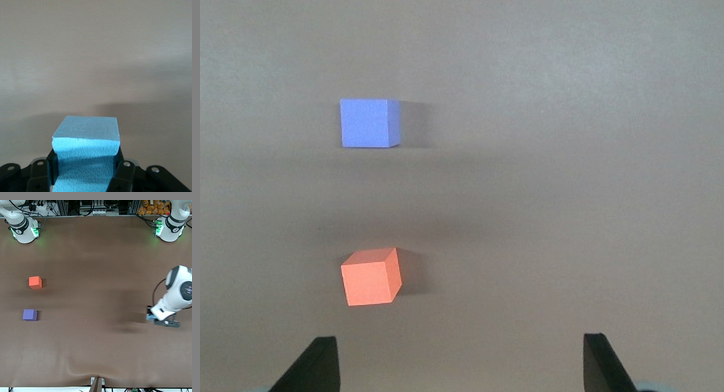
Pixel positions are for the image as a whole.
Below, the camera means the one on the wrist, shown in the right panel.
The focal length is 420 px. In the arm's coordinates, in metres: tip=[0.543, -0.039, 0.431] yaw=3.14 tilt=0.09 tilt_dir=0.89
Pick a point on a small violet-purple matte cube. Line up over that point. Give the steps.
Small violet-purple matte cube: pixel (370, 124)
Where the gripper would land: (495, 175)
Error right in the image ≈ -0.154 m
Error up in the image ≈ 0.075 m
Image right, in the arm's axes = (cos(yaw), sin(yaw)) = (cos(3.14), sin(3.14)) = (-1.000, 0.002)
Image up, in the arm's axes = (-sin(yaw), cos(yaw)) = (-0.002, -1.000)
Move = error right × image right + error up × image up = -0.154 × (-1.000, 0.002) + 0.075 × (-0.002, -1.000) = (0.154, -0.075) m
Target = tip + move = (0.543, -0.039) + (0.154, -0.075) = (0.697, -0.114) m
Length of the move = √(0.154² + (-0.075)²) = 0.171 m
Lined up to begin with (within 0.02 m)? 0.171 ≥ 0.02, so no
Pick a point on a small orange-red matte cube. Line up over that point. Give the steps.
Small orange-red matte cube: pixel (372, 277)
Where the gripper would land: (495, 175)
Error right in the image ≈ -0.167 m
Error up in the image ≈ -0.130 m
Image right, in the arm's axes = (cos(yaw), sin(yaw)) = (cos(3.14), sin(3.14)) = (-1.000, 0.002)
Image up, in the arm's axes = (-sin(yaw), cos(yaw)) = (-0.002, -1.000)
Move = error right × image right + error up × image up = -0.167 × (-1.000, 0.002) + (-0.130) × (-0.002, -1.000) = (0.167, 0.130) m
Target = tip + move = (0.543, -0.039) + (0.167, 0.130) = (0.710, 0.091) m
Length of the move = √(0.167² + 0.130²) = 0.212 m
Lined up to begin with (within 0.02 m)? 0.212 ≥ 0.02, so no
